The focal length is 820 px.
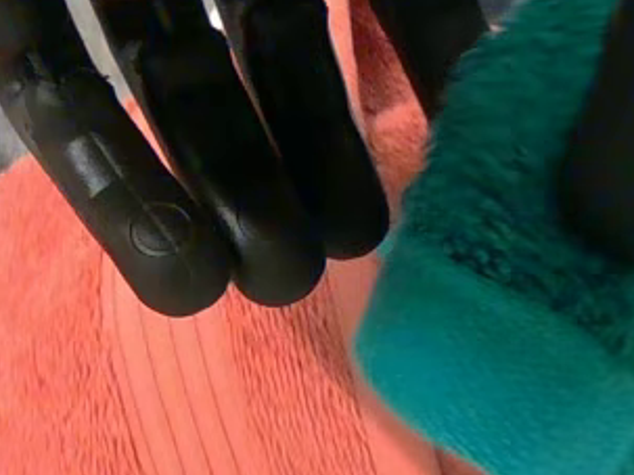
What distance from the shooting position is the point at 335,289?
0.195m

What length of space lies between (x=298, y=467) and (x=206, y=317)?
0.044 metres

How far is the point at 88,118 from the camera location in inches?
4.86

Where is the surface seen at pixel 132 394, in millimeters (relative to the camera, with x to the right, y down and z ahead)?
(-46, 39, 206)

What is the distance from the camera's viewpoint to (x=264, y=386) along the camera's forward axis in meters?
0.198

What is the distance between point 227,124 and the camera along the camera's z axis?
0.414 ft

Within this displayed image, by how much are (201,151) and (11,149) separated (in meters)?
0.198

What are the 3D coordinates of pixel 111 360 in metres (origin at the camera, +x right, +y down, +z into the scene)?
(-0.051, 0.031, 0.208)

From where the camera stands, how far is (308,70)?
5.41 inches

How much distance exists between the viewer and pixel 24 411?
8.40 inches

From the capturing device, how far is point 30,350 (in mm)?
216

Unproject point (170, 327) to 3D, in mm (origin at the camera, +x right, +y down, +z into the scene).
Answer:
(-36, 23, 205)

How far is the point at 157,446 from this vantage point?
206 millimetres

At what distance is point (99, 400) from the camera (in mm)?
208
